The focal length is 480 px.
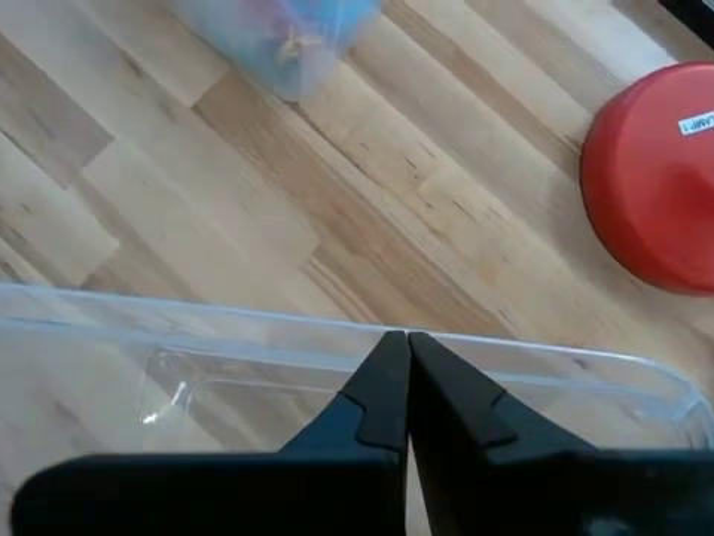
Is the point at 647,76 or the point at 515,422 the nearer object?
the point at 515,422

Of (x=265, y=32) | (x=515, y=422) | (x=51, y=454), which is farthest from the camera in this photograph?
(x=265, y=32)

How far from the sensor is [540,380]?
292 mm

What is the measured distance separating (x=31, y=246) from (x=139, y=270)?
0.065 meters

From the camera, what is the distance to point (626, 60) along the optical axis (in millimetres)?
322

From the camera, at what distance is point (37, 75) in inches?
11.88

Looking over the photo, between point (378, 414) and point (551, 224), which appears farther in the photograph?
point (551, 224)

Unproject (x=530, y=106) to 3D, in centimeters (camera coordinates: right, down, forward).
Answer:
(11.4, -10.6, 31.5)

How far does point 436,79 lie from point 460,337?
16.6cm

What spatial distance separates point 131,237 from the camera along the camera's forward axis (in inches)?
11.48

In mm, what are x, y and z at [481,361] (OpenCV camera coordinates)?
(75, 56, 292)

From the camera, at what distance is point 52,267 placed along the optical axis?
287 millimetres

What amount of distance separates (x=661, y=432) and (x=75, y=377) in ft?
1.153

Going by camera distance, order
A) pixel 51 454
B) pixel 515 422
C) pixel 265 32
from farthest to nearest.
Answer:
pixel 265 32
pixel 51 454
pixel 515 422

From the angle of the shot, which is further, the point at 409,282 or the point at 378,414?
the point at 409,282

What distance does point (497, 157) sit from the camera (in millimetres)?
309

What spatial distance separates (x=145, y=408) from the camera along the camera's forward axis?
0.279 m

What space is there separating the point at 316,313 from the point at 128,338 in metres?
0.110

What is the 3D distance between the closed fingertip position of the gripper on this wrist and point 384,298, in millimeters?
185

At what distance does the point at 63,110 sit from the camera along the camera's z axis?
30.0cm

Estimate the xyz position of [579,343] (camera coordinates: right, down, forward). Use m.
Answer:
(0.138, 0.047, 0.297)

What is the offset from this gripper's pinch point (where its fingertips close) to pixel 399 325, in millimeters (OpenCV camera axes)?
(13, 16, 183)

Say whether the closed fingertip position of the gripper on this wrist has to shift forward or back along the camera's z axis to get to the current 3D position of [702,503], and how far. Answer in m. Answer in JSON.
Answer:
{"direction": "back", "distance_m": 0.074}

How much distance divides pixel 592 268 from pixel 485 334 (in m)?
0.082

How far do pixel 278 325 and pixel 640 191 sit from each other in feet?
0.755

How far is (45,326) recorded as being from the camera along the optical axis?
0.928 ft

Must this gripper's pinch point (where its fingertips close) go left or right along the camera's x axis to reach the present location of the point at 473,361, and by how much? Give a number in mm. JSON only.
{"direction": "right", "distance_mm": 58}
